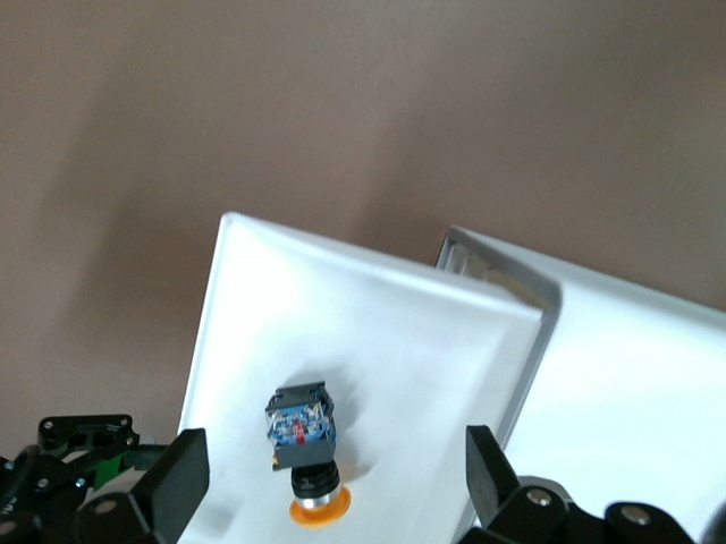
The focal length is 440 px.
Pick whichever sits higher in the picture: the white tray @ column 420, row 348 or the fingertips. the white tray @ column 420, row 348
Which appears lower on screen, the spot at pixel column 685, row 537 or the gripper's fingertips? the spot at pixel column 685, row 537
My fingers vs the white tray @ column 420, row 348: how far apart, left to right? 1.7 inches right
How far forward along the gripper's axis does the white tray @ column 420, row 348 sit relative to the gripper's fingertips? 3.9 inches
